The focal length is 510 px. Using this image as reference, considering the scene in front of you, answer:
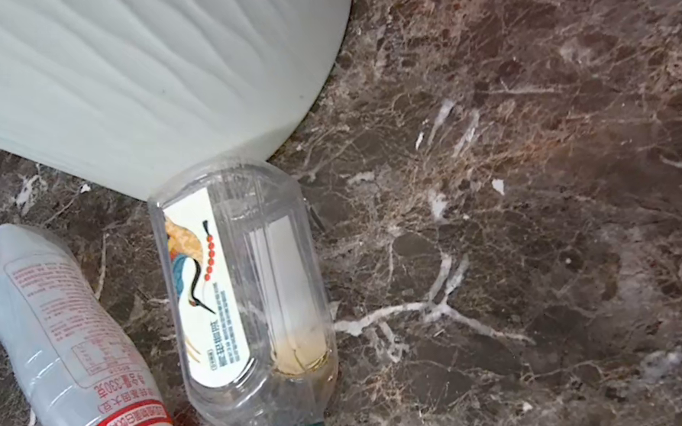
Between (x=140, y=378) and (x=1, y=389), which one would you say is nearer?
(x=140, y=378)

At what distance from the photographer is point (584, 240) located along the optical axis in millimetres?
212

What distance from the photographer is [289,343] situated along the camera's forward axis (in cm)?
21.5

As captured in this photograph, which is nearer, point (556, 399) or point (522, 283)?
point (556, 399)

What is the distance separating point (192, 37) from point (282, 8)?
0.05 m

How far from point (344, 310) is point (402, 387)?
0.05m

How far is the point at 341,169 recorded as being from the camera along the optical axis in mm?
289

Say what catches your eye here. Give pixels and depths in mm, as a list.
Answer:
- crane-label bottle [247,326]: 213 mm

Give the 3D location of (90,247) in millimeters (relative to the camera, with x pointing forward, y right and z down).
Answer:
(371, -161, 26)

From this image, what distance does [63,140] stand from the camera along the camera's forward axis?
263mm

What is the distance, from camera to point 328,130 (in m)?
0.30

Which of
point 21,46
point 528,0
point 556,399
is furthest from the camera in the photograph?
point 528,0

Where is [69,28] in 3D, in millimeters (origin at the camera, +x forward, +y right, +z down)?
(218, -95, -58)

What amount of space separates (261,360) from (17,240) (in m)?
0.17

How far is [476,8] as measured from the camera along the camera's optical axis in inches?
10.88

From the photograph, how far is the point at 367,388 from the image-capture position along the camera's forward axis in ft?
0.79

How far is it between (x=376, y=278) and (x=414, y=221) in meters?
0.03

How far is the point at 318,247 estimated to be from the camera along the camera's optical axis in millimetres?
281
